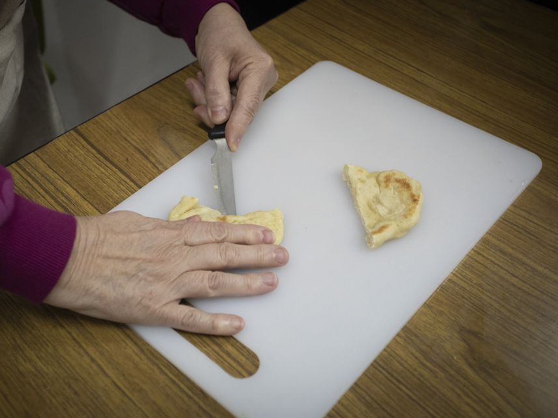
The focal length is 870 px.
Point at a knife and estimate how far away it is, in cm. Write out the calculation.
Location: (222, 171)
Opposite edges: (217, 125), (228, 214)
Apparent size = sqrt((228 - 217)^2 + (214 - 125)^2) = 90 px
True size ≈ 7.8 cm
Distance = focal length * true size / apparent size = 870 * 7.8 / 90 = 75.4 cm
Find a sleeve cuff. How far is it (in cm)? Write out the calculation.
Location: (31, 250)
Opposite edges: (10, 291), (51, 210)
Apparent size = sqrt((51 - 10)^2 + (291 - 210)^2) = 91 px
True size ≈ 6.6 cm
Distance = focal length * true size / apparent size = 870 * 6.6 / 91 = 63.1 cm
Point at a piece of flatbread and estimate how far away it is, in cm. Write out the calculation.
Location: (217, 216)
Opposite edges: (173, 208), (283, 225)
Apparent size = sqrt((283 - 173)^2 + (225 - 208)^2) = 111 px
True size ≈ 9.2 cm
Distance = focal length * true size / apparent size = 870 * 9.2 / 111 = 72.1 cm
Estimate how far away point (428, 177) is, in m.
0.769
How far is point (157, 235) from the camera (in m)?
0.672
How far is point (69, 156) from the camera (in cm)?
77.7
